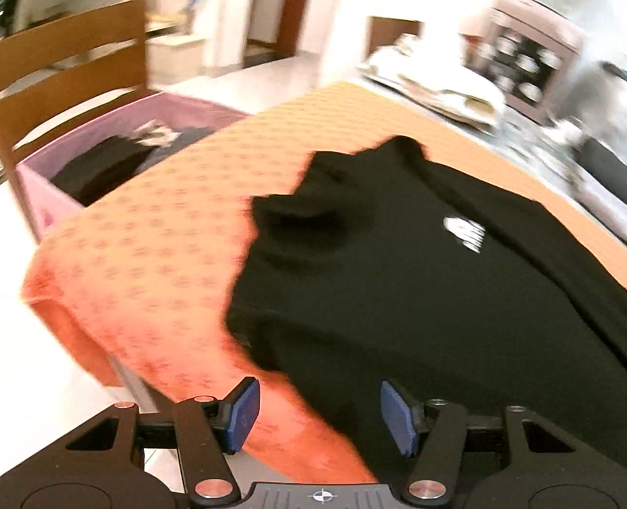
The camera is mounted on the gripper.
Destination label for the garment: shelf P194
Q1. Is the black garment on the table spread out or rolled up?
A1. The black garment is spread out on the table.

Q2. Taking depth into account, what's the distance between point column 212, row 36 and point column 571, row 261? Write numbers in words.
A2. three hundred four centimetres

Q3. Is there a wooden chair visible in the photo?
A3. Yes, there is.

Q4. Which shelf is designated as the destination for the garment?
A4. The garment is designated for shelf P194.

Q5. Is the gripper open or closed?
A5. The gripper is open.

